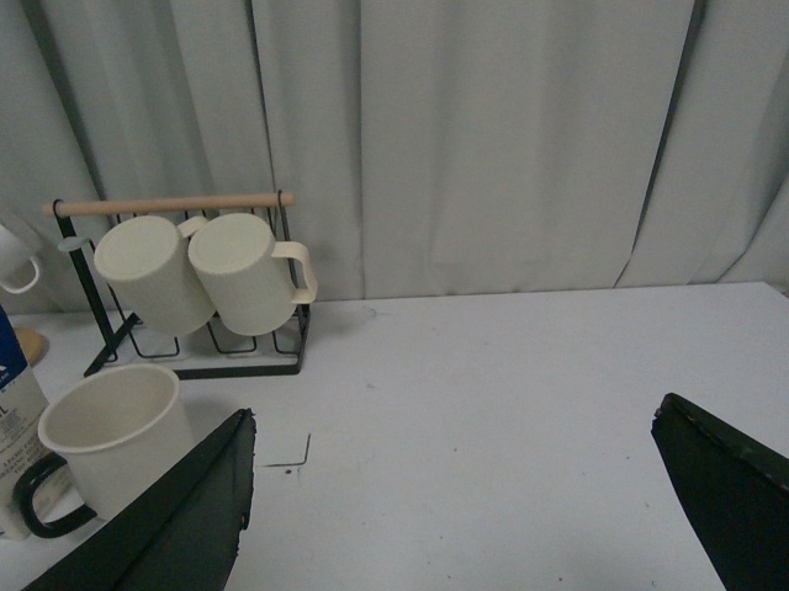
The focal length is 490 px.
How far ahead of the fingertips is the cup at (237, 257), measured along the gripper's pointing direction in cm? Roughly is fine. 31 centimeters
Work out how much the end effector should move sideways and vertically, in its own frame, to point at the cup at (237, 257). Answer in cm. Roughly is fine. Left 15 centimeters and down 11 centimeters
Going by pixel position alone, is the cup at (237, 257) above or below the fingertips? Above
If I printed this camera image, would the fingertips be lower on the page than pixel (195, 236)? Yes
